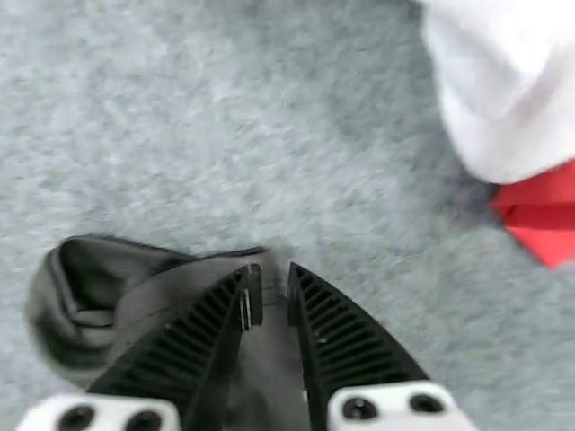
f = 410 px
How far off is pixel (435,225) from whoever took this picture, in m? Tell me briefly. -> The estimated depth of pixel (435,225) from the camera is 0.172 m.
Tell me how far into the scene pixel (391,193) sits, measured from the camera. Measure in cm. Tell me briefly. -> Pixel (391,193) is at a depth of 16.8 cm.
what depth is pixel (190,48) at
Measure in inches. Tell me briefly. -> The distance between the lens and pixel (190,48) is 5.9 in.
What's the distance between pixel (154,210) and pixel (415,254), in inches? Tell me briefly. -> From pixel (154,210) to pixel (415,254) it is 4.5 in.
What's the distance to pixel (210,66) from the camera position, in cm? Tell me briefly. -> Relative to the camera, pixel (210,66) sits at a depth of 15.2 cm.
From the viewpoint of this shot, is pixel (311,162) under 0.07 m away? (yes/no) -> no
